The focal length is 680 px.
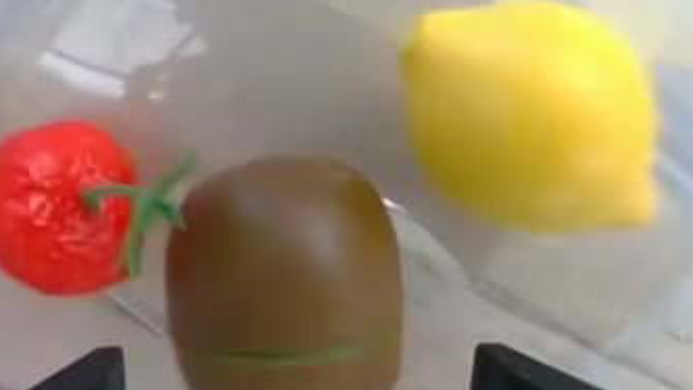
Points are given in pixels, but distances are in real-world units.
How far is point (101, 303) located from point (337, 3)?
0.099m

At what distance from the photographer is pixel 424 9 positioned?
6.63 inches

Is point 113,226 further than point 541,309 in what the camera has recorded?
No

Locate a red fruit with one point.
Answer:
(57, 205)

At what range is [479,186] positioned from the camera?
143 mm

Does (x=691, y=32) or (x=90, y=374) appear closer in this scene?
(x=90, y=374)

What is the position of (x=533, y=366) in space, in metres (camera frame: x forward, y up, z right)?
(0.101, -0.025, 0.026)

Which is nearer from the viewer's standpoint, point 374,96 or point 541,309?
point 374,96

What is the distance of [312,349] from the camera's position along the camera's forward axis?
0.125m

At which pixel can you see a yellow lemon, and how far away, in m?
(529, 111), 0.132 m

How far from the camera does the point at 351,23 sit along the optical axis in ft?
0.548

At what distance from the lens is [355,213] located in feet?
0.434

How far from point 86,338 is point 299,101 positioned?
0.290 feet

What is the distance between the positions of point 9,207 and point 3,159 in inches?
0.43

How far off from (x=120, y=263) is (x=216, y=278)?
3.0 cm

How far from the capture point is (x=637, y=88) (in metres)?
0.138

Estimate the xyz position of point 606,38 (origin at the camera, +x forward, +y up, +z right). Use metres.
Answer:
(0.136, 0.028, 0.047)

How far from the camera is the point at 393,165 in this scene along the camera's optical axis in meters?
0.180

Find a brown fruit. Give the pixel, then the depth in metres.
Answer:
(284, 299), 0.123 metres

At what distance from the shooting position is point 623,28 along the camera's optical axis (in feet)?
0.578
